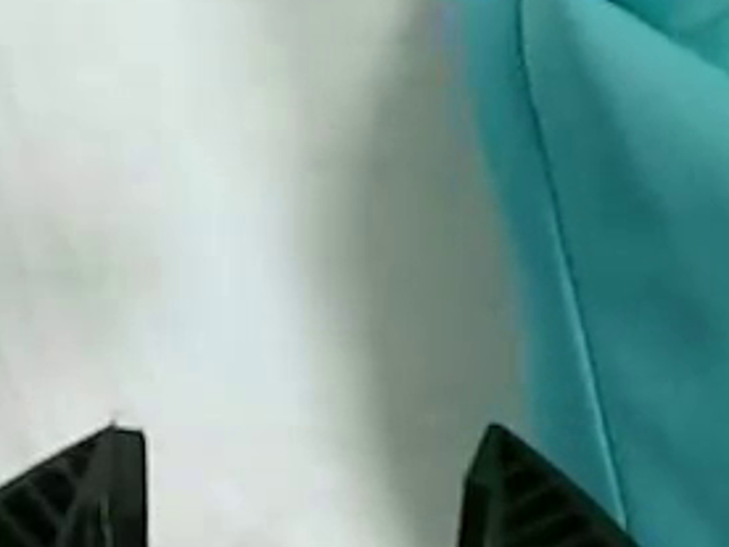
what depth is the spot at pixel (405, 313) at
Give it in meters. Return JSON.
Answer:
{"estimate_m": 0.186}
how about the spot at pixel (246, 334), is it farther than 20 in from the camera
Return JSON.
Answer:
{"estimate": false}
